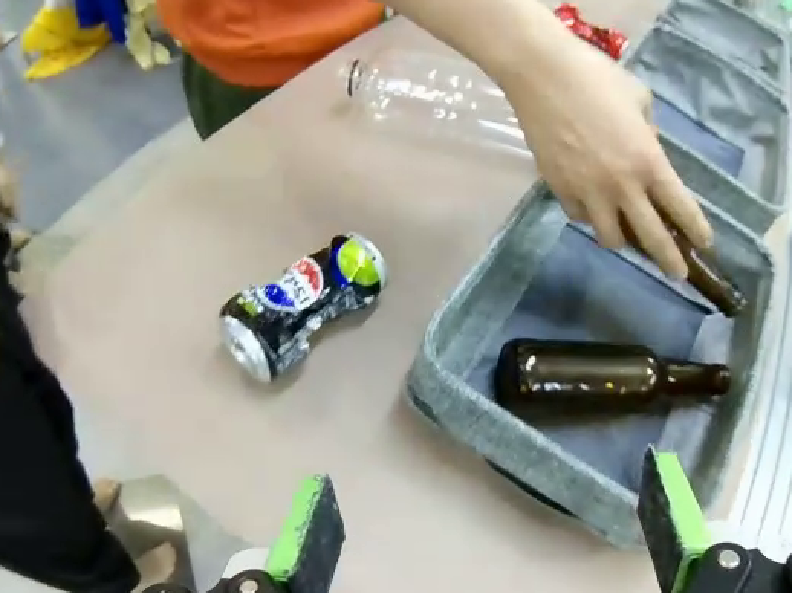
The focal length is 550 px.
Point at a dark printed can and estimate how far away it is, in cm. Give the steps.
Pixel: (303, 304)
Endpoints: (231, 353), (380, 253)
Size in pixels = √((380 - 231)² + (353 - 253)²) = 179 px
True size ≈ 13.1 cm
Depth = focal length × true size / size in pixels = 550 × 13.1 / 179 = 40.3 cm
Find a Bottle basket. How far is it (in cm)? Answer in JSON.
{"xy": [476, 321], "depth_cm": 43.1}
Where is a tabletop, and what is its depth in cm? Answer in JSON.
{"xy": [404, 213], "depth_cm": 50.2}
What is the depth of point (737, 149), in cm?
61.0
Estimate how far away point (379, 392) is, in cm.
40.9
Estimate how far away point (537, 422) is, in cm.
39.3
